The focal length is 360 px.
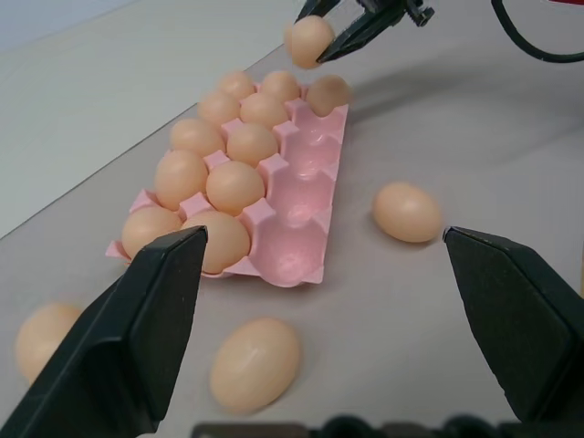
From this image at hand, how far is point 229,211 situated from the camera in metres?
0.23

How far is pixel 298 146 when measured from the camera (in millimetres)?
290

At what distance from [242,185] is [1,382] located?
172mm

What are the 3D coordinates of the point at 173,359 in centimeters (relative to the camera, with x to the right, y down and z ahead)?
(-2.5, 2.9, 7.6)

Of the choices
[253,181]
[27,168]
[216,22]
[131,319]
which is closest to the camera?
[131,319]

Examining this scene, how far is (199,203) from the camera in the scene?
0.774 feet

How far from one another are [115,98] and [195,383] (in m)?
0.36

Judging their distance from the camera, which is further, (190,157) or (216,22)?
(216,22)

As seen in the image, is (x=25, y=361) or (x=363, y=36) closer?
(x=25, y=361)

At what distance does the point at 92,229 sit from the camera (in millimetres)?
269

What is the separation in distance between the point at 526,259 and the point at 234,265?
0.16 m

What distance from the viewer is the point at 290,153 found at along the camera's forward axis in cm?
28.2

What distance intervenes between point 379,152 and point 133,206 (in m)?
0.20

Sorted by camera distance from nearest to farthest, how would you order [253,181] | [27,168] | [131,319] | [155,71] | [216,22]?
[131,319]
[253,181]
[27,168]
[155,71]
[216,22]

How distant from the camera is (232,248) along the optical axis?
0.21 meters

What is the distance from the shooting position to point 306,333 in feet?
0.66

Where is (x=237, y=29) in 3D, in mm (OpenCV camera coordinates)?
(-82, -290, 535)

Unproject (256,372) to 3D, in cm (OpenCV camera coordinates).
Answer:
(-1.6, 6.9, 16.5)

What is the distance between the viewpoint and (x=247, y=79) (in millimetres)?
344

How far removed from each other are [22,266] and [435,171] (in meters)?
0.31

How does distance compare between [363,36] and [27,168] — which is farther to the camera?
[27,168]

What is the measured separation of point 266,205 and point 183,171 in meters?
0.06

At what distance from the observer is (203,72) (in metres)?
0.44
